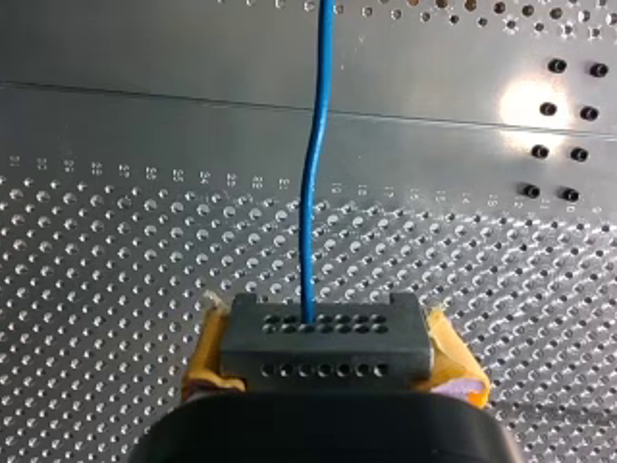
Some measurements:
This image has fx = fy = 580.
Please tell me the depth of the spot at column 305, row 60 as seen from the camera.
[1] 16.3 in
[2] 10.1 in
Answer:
1
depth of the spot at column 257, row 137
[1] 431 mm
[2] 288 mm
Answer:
1
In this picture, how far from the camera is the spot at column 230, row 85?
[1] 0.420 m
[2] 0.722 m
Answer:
1
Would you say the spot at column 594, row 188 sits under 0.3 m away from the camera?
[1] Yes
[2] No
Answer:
2
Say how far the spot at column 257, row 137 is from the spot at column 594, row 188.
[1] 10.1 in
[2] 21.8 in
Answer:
1
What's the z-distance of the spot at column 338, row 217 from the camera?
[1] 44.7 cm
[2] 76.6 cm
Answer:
1
